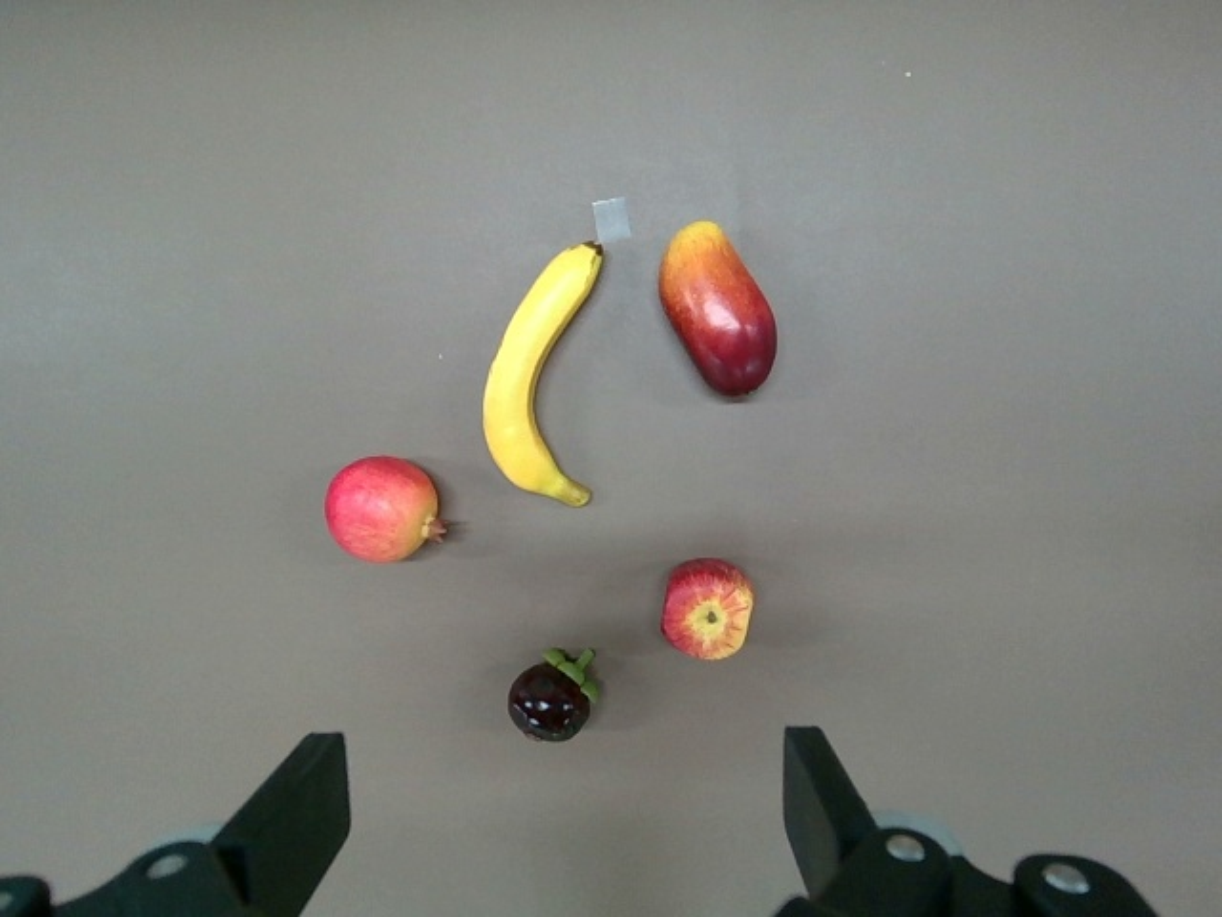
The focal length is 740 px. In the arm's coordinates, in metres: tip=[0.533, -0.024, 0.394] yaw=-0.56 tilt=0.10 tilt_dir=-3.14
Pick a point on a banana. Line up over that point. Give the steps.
Banana: at (529, 371)
Spot straight below the gripper: (646, 475)
Offset right in the picture ≈ -0.080 m
Offset up in the picture ≈ 0.079 m
Picture right, in the arm's axes = (cos(yaw), sin(yaw)) = (cos(-0.56), sin(-0.56)) = (0.847, -0.531)
Picture up, in the arm's axes = (-sin(yaw), cos(yaw)) = (0.531, 0.847)
Move = offset right · picture right + offset up · picture up = -0.080 · (0.847, -0.531) + 0.079 · (0.531, 0.847) = (-0.026, 0.109) m
New position = tip + move = (0.533, -0.024) + (-0.026, 0.109) = (0.507, 0.085) m
Length of the move = √((-0.026)² + 0.109²) = 0.112 m
Already lined up (within 0.02 m)? 0.112 ≥ 0.02, so no
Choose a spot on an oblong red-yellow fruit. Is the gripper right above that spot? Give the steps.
Oblong red-yellow fruit: at (718, 310)
Spot straight below the gripper: (646, 475)
Offset right in the picture ≈ 0.050 m
Offset up in the picture ≈ 0.118 m
Picture right, in the arm's axes = (cos(yaw), sin(yaw)) = (cos(-0.56), sin(-0.56)) = (0.847, -0.531)
Picture up, in the arm's axes = (-sin(yaw), cos(yaw)) = (0.531, 0.847)
Move = offset right · picture right + offset up · picture up = 0.050 · (0.847, -0.531) + 0.118 · (0.531, 0.847) = (0.105, 0.073) m
New position = tip + move = (0.533, -0.024) + (0.105, 0.073) = (0.638, 0.049) m
Length of the move = √(0.105² + 0.073²) = 0.128 m
Lined up (within 0.02 m)? 0.128 ≥ 0.02, so no
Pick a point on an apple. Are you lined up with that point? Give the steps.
Apple: at (711, 608)
Spot straight below the gripper: (646, 475)
Offset right in the picture ≈ 0.045 m
Offset up in the picture ≈ -0.084 m
Picture right, in the arm's axes = (cos(yaw), sin(yaw)) = (cos(-0.56), sin(-0.56)) = (0.847, -0.531)
Picture up, in the arm's axes = (-sin(yaw), cos(yaw)) = (0.531, 0.847)
Move = offset right · picture right + offset up · picture up = 0.045 · (0.847, -0.531) + (-0.084) · (0.531, 0.847) = (-0.006, -0.095) m
New position = tip + move = (0.533, -0.024) + (-0.006, -0.095) = (0.527, -0.119) m
Length of the move = √((-0.006)² + (-0.095)²) = 0.095 m
Lined up (within 0.02 m)? 0.095 ≥ 0.02, so no
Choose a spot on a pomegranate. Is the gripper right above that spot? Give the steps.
Pomegranate: at (382, 509)
Spot straight below the gripper: (646, 475)
Offset right in the picture ≈ -0.180 m
Offset up in the picture ≈ -0.012 m
Picture right, in the arm's axes = (cos(yaw), sin(yaw)) = (cos(-0.56), sin(-0.56)) = (0.847, -0.531)
Picture up, in the arm's axes = (-sin(yaw), cos(yaw)) = (0.531, 0.847)
Move = offset right · picture right + offset up · picture up = -0.180 · (0.847, -0.531) + (-0.012) · (0.531, 0.847) = (-0.159, 0.085) m
New position = tip + move = (0.533, -0.024) + (-0.159, 0.085) = (0.374, 0.061) m
Length of the move = √((-0.159)² + 0.085²) = 0.180 m
Lined up (within 0.02 m)? 0.180 ≥ 0.02, so no
